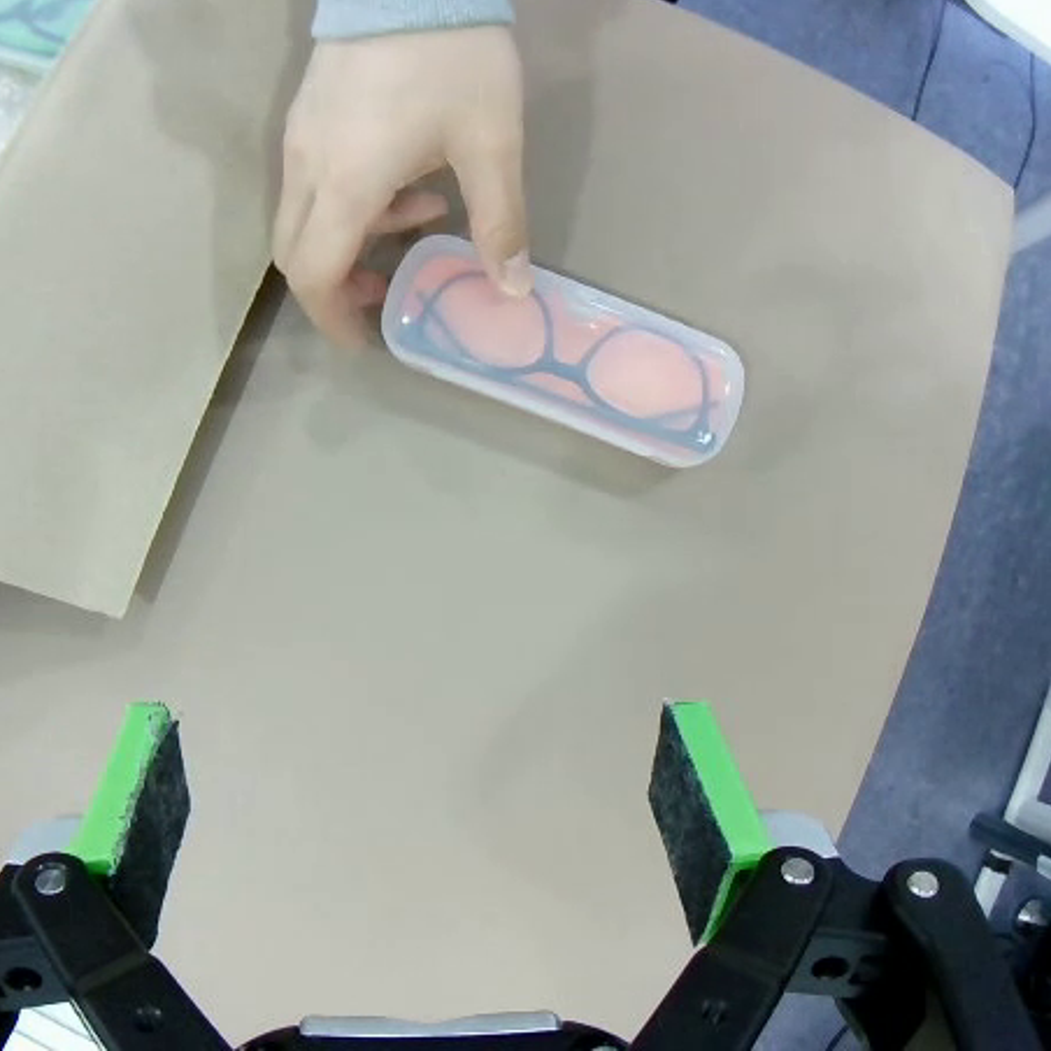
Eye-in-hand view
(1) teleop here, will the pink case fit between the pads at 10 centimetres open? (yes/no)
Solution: Yes.
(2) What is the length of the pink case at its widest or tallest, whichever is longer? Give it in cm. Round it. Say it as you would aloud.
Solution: Sixteen centimetres.
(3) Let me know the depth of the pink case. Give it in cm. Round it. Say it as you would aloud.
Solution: Thirty-six centimetres.
